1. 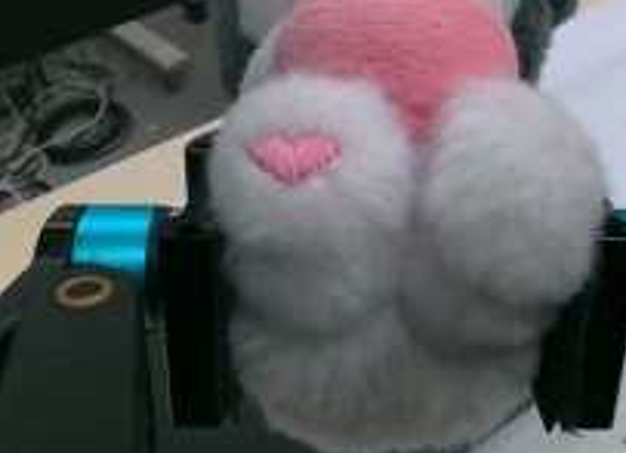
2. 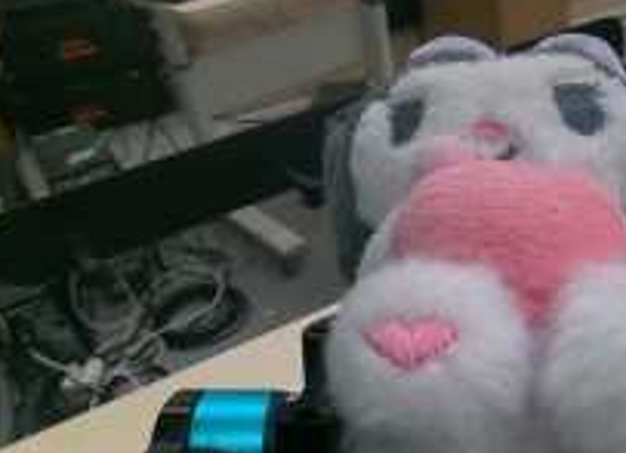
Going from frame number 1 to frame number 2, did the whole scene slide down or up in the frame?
Down
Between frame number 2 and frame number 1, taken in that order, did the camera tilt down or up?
Down
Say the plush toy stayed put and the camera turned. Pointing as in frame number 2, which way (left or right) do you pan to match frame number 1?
Right
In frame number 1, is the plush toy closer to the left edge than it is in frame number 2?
Yes
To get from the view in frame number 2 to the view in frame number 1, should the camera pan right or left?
Right
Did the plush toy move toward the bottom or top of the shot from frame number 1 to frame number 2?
Bottom
